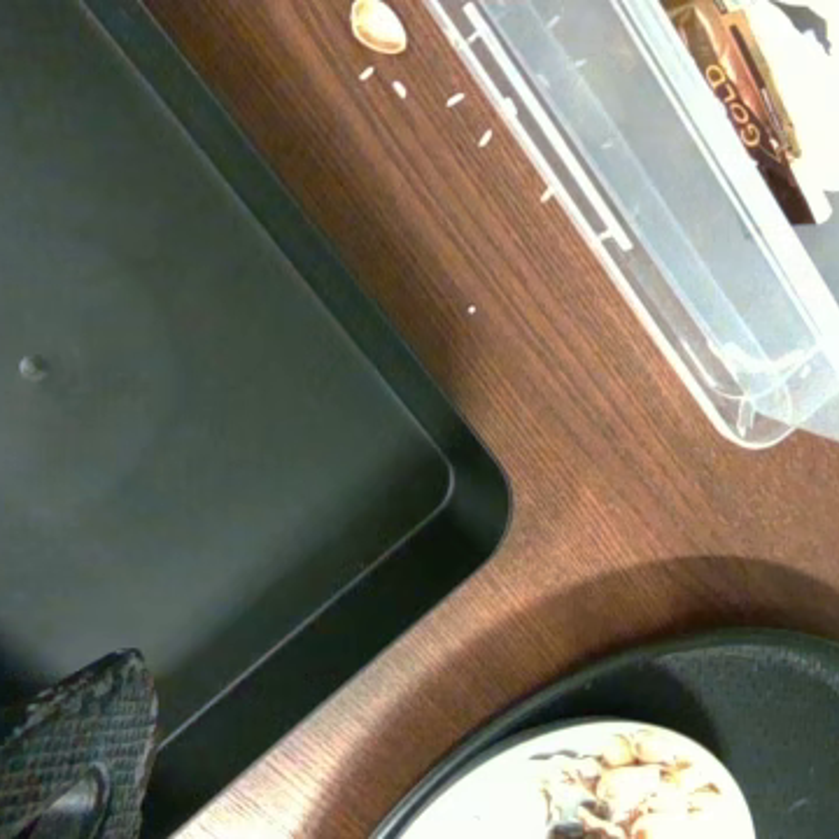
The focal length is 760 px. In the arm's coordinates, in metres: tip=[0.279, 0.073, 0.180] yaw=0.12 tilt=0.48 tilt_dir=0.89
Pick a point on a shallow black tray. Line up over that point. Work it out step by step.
Shallow black tray: at (131, 450)
Going straight down, the gripper lands at: (340, 447)
Error right in the picture ≈ -0.068 m
Error up in the picture ≈ 0.002 m
Picture right, in the arm's axes = (cos(yaw), sin(yaw)) = (cos(0.12), sin(0.12)) = (0.993, 0.120)
Picture up, in the arm's axes = (-sin(yaw), cos(yaw)) = (-0.120, 0.993)
Move = error right × picture right + error up × picture up = -0.068 × (0.993, 0.120) + 0.002 × (-0.120, 0.993) = (-0.068, -0.006) m
Target = tip + move = (0.279, 0.073) + (-0.068, -0.006) = (0.211, 0.067) m
Length of the move = √((-0.068)² + (-0.006)²) = 0.068 m
Lined up already (within 0.02 m)? 0.068 ≥ 0.02, so no
